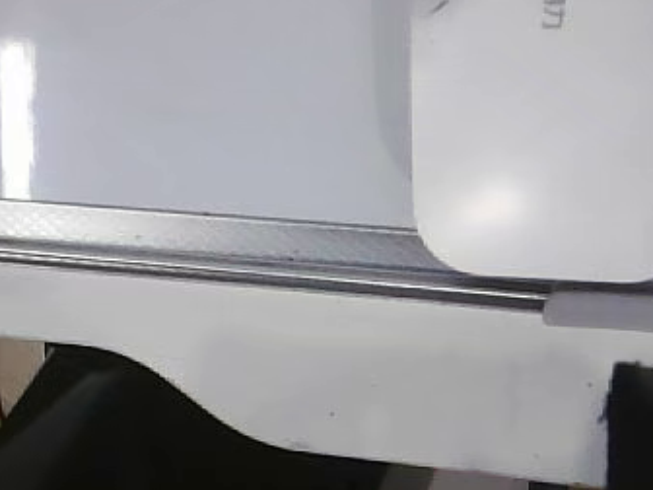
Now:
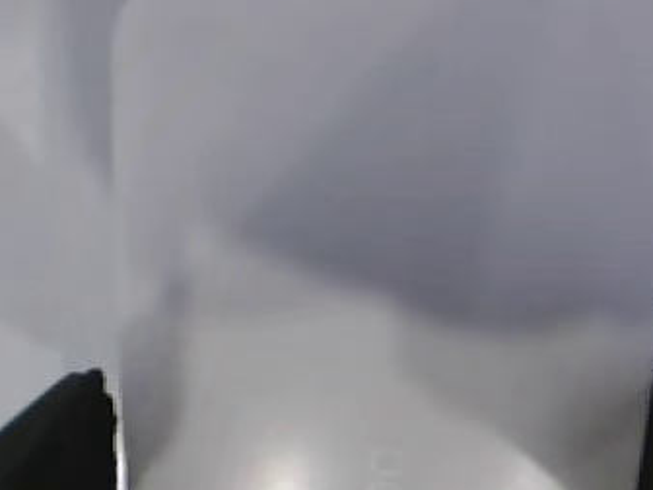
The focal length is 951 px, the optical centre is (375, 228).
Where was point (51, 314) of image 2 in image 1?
out of view
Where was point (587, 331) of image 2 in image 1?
out of view
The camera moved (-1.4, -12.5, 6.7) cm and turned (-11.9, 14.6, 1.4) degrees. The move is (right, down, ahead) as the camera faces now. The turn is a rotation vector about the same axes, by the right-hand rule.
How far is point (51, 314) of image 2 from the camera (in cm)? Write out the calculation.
Match in image 1: out of view, so can't triangulate
Estimated depth ~ 14.4 cm
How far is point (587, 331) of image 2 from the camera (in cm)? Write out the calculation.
Match in image 1: out of view, so can't triangulate
Estimated depth ~ 10.7 cm
